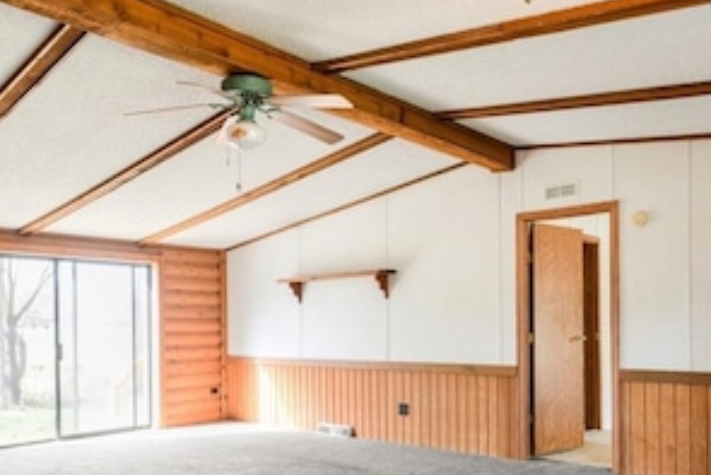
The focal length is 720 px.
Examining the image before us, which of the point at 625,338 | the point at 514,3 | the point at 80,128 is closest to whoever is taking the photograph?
the point at 514,3

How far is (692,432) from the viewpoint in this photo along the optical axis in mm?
5338

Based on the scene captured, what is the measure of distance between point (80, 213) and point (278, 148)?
2.33 meters

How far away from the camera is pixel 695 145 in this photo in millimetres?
5549

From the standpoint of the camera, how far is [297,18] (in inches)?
143

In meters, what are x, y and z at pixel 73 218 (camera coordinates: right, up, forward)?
(-2.76, 0.17, 6.96)

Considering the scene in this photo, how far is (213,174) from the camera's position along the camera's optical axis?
20.4 feet

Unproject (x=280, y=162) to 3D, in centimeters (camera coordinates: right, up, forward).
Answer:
(-64, 60, 613)

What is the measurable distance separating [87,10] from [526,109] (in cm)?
293

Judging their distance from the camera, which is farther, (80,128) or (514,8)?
(80,128)

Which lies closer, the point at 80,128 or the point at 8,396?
the point at 80,128

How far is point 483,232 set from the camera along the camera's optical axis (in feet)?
22.0

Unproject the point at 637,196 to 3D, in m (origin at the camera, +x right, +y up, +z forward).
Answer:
(2.18, 0.29, 5.78)

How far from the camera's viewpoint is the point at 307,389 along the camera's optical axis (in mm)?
8012

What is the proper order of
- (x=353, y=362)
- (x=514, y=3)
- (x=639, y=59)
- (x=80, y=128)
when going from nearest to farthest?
(x=514, y=3), (x=639, y=59), (x=80, y=128), (x=353, y=362)

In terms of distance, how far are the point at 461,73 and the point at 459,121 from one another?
1.17m

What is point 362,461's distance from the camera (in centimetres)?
605

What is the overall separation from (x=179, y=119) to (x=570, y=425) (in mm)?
4472

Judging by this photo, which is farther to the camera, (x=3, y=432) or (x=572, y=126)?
(x=3, y=432)

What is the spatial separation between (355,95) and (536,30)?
1.36 m

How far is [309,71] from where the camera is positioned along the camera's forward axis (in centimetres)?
435

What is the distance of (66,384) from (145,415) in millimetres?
1025

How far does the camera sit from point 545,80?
4.40 meters
